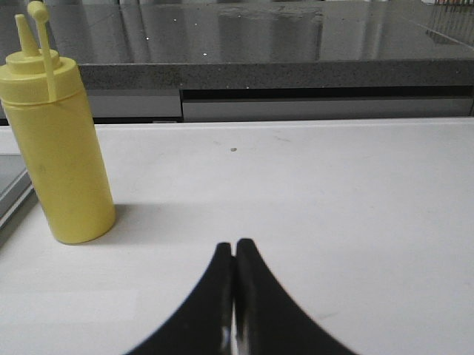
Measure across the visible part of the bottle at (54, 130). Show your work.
Actual size ≈ 19.8 cm
Endpoints: (16, 15), (91, 240)
Apparent size = √((91 − 16)² + (240 − 15)²) = 237 px
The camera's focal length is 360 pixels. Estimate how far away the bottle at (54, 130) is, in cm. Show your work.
Distance from the camera = focal length × actual size ÷ apparent size = 360 × 19.8 ÷ 237 = 30.1 cm
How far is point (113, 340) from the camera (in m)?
0.266
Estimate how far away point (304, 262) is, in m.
0.325
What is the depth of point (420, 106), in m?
0.580
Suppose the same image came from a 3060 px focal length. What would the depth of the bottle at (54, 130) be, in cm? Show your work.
Distance from the camera = focal length × actual size ÷ apparent size = 3060 × 19.8 ÷ 237 = 255.6 cm
